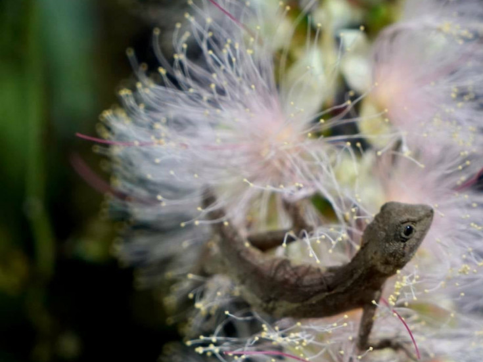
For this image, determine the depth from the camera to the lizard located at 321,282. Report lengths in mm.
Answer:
About 216 mm
